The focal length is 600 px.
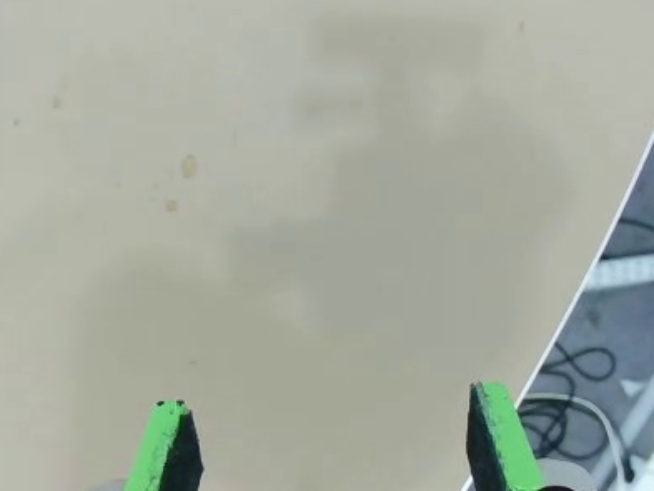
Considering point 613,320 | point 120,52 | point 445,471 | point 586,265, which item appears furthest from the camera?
point 613,320

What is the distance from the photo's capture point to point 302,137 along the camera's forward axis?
29.3 centimetres

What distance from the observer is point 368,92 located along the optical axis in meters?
0.287

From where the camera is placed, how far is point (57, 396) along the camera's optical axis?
12.98 inches

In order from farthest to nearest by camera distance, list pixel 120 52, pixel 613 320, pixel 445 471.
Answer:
pixel 613 320 > pixel 445 471 > pixel 120 52

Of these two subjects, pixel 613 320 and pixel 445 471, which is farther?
pixel 613 320

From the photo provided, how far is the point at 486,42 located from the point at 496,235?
0.100 m

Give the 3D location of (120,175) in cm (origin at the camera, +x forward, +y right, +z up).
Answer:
(29.5, -10.5, 3.6)

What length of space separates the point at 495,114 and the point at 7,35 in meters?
0.255

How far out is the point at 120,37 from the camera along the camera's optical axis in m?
0.276

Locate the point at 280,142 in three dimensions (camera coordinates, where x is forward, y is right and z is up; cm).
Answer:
(29.3, -2.3, 5.1)

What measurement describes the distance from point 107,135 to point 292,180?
97 millimetres

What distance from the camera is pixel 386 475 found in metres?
0.349

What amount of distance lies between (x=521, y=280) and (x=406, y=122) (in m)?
0.106

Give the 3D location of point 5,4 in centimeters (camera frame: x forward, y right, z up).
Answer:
(26.7, -16.7, 12.8)

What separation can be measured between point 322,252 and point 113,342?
12.7 cm

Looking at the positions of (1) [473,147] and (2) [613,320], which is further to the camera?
(2) [613,320]

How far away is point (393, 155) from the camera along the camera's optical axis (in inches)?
11.66

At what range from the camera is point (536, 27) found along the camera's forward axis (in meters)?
0.279

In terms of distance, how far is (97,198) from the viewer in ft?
0.977

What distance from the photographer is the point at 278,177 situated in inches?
11.72

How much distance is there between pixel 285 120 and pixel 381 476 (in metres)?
0.217

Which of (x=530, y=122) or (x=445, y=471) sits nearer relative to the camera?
(x=530, y=122)
